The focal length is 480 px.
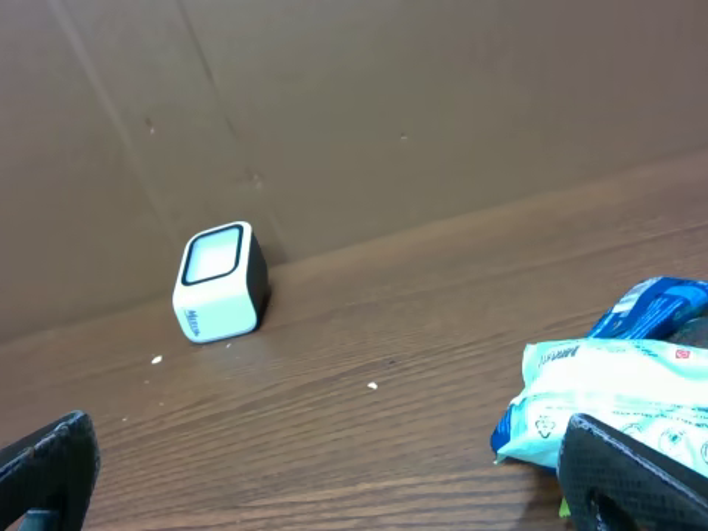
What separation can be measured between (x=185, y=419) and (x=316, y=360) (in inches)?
5.04

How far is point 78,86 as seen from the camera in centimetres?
56.7

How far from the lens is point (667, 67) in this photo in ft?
1.746

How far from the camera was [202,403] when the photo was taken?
43.1cm

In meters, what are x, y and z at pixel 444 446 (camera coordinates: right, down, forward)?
(0.058, 0.116, 0.312)

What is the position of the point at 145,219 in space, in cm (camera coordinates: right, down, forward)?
(-29.1, -6.5, 64.9)

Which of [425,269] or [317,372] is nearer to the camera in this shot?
[317,372]

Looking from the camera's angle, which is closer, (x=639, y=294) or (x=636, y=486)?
(x=636, y=486)

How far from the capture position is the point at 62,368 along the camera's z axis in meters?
0.585

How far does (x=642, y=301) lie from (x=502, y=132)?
309 millimetres

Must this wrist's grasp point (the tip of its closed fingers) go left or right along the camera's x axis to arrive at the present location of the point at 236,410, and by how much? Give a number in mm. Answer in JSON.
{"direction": "left", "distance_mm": 96}

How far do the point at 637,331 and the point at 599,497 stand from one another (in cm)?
25.6

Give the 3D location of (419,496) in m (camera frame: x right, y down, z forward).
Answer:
(0.039, 0.137, 0.287)

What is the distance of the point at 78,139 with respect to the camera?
0.600 m

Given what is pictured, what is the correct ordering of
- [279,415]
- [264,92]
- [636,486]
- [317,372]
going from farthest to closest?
[264,92], [317,372], [279,415], [636,486]

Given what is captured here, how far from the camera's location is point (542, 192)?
59.1 centimetres

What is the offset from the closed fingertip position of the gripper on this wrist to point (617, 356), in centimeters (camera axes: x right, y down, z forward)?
(13.2, 0.9, 14.2)

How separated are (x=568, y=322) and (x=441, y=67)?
12.64 inches

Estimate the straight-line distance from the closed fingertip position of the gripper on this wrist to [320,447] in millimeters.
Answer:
268

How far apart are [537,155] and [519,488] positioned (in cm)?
42.4

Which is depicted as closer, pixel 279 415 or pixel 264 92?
pixel 279 415

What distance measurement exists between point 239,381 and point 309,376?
7.3 cm

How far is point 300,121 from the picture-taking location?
0.578 metres

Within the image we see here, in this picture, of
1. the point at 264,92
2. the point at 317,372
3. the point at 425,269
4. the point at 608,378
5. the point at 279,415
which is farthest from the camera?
the point at 264,92

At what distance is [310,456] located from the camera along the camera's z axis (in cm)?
33.8

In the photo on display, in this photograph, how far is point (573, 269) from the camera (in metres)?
0.437

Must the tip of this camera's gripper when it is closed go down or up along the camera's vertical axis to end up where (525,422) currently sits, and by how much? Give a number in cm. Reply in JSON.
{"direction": "down", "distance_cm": 4.4}
